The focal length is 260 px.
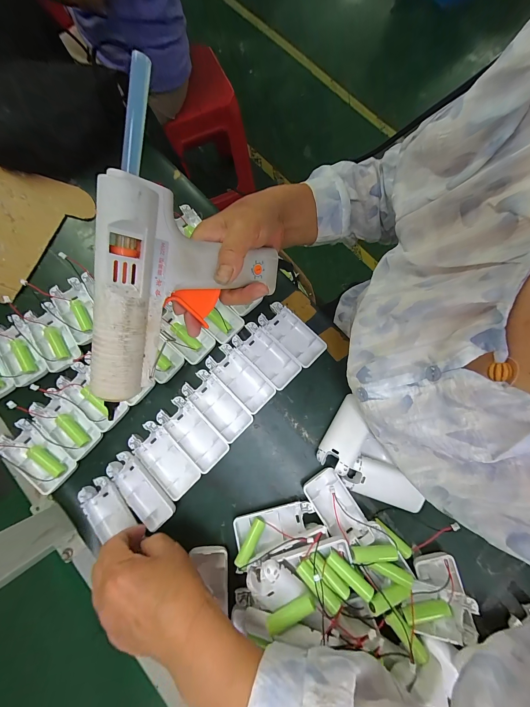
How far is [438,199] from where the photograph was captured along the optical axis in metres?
0.21

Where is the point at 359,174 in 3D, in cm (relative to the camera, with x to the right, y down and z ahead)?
(11.1, -21.1, 31.2)

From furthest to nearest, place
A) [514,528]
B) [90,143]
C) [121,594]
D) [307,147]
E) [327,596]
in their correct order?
1. [307,147]
2. [90,143]
3. [327,596]
4. [121,594]
5. [514,528]

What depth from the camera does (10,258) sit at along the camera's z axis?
0.37 m

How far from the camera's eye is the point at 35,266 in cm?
37.7

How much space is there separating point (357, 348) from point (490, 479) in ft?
0.48

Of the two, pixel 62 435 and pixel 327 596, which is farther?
pixel 62 435

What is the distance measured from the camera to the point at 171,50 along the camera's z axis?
62.8 cm

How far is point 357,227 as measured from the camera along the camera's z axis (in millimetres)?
340

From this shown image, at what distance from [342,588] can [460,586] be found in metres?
0.14

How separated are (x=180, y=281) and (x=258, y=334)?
6.19 inches

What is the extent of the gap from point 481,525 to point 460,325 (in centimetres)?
14.2

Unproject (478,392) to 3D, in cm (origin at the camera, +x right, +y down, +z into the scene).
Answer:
(14.9, 2.7, 18.4)

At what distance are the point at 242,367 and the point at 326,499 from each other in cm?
19.6

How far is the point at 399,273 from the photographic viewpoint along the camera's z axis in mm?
262

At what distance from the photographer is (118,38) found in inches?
21.10

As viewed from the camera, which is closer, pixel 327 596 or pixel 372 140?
pixel 327 596

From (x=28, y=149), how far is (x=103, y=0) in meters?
0.34

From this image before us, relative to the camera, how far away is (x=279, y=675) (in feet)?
0.63

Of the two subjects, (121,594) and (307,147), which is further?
(307,147)

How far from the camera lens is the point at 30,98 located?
33.0 cm

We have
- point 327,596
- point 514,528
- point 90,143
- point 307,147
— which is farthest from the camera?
point 307,147

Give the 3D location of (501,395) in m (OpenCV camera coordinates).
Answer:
(0.159, 0.028, 0.178)
